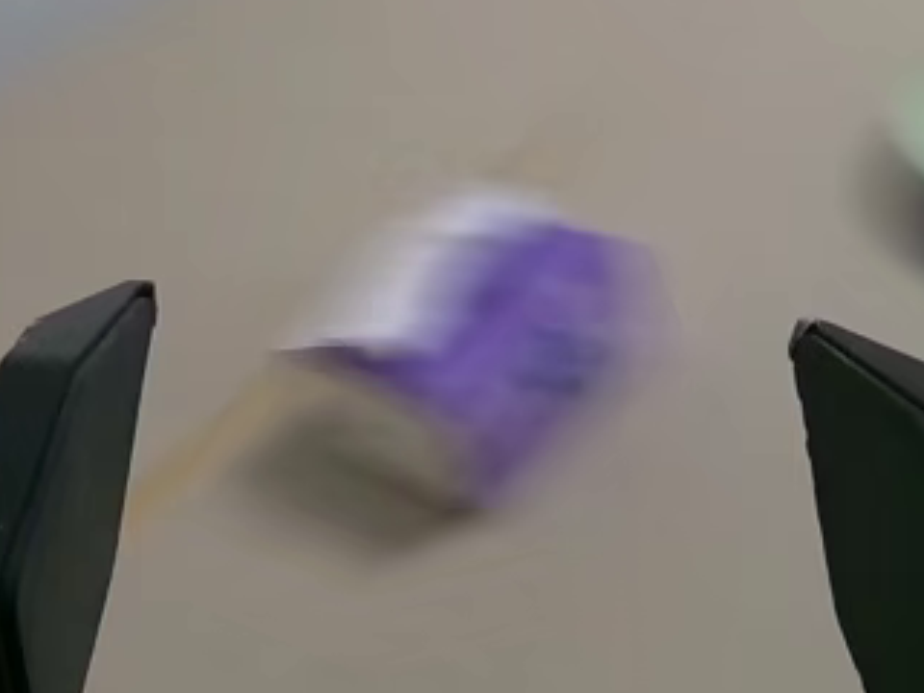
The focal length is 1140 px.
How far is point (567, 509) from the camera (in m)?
0.451
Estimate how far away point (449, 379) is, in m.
0.434
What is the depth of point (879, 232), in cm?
52.0
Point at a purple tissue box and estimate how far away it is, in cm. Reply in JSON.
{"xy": [466, 342], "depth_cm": 44.7}
